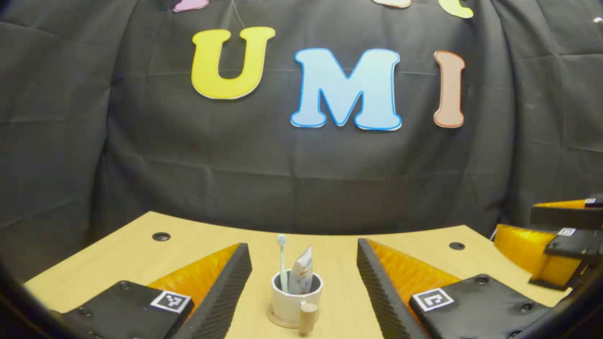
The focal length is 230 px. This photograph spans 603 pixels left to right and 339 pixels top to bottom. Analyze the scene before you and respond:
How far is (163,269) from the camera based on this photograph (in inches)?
17.12

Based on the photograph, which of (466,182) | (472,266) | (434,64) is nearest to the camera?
(472,266)

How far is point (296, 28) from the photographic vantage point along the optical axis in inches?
29.82

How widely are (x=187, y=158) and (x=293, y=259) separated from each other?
1.968ft

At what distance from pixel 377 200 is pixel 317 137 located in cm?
36.3

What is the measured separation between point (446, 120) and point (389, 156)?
0.31m

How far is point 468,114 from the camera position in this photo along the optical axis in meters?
0.77

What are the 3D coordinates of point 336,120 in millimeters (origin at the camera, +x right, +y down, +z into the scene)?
(129, -200, 810)

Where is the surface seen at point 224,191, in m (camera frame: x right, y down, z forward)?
(-0.302, 0.102, 0.862)

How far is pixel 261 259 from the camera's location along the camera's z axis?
1.889ft

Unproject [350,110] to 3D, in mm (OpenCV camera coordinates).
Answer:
(180, -242, 801)

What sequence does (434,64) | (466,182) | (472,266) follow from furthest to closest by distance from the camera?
(466,182), (434,64), (472,266)

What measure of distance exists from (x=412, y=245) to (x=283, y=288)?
0.48 meters

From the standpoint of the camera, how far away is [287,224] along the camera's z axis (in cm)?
87.9

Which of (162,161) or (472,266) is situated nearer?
(472,266)

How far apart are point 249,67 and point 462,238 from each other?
1.09 meters

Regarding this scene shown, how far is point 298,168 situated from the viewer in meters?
0.84

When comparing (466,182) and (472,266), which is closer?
(472,266)

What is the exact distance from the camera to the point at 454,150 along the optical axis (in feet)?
2.65

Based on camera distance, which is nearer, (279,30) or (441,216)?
(279,30)

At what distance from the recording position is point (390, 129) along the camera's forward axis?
80.5 centimetres

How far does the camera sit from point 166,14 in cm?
73.7

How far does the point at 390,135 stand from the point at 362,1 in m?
0.68
